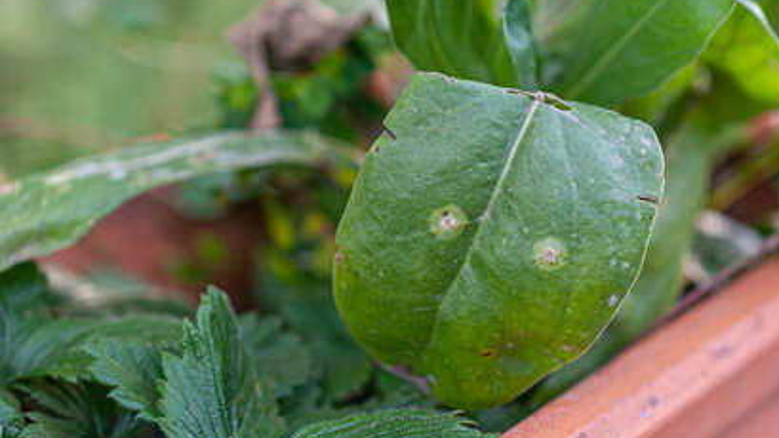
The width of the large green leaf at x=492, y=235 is 2.7 inches.
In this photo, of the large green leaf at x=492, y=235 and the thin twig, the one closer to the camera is the large green leaf.
